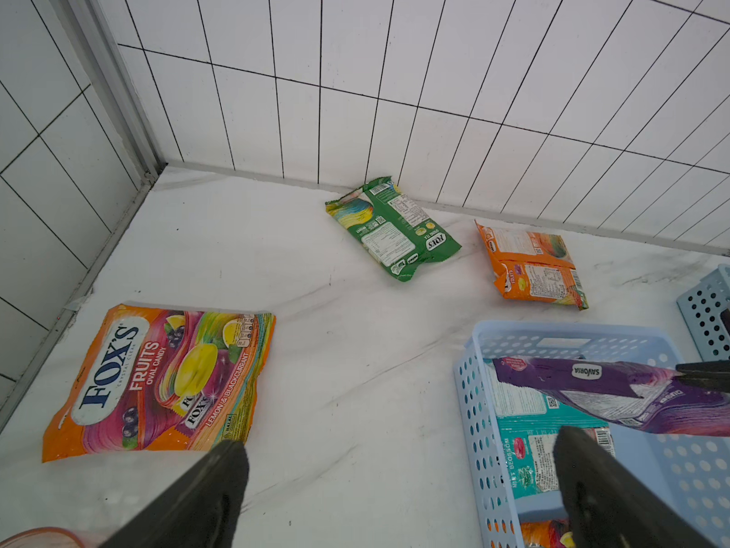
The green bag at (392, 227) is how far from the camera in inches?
17.9 in.

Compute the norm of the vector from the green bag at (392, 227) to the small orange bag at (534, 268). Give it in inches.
8.7 in.

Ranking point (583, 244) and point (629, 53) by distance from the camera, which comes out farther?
Point (583, 244).

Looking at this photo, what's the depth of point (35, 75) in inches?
13.3 in.

